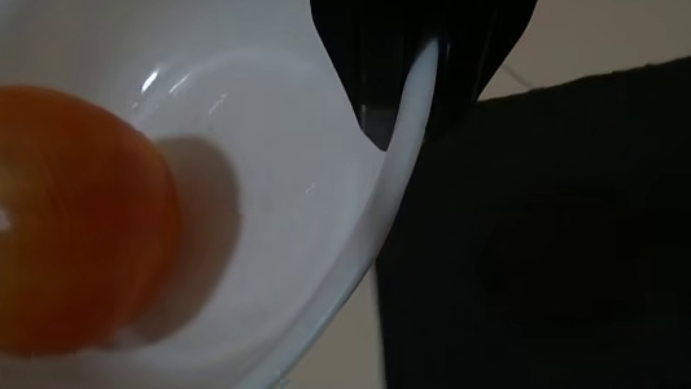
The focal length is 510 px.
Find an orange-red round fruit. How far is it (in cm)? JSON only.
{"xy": [65, 206], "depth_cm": 11.0}
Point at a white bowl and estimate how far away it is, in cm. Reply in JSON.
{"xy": [153, 1], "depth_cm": 15.9}
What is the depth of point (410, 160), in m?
0.07
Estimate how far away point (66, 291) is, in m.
0.11
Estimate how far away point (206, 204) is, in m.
0.14
